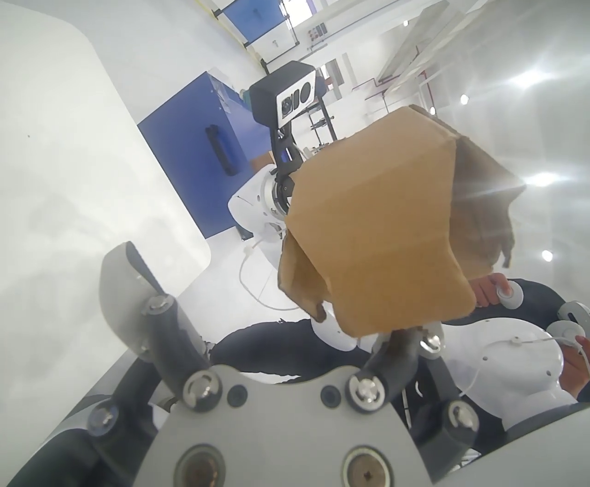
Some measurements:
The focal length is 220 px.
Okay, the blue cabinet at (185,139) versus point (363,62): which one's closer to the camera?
the blue cabinet at (185,139)
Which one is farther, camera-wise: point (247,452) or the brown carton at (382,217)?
the brown carton at (382,217)
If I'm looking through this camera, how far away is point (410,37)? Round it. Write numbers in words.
five hundred twenty-three centimetres
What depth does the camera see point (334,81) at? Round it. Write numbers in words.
six hundred twenty-four centimetres
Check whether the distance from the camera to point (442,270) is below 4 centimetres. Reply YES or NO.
NO
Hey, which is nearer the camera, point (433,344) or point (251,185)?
point (433,344)
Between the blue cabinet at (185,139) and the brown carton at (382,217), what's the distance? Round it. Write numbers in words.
sixty-eight centimetres
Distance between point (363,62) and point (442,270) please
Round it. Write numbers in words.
eight hundred eighteen centimetres
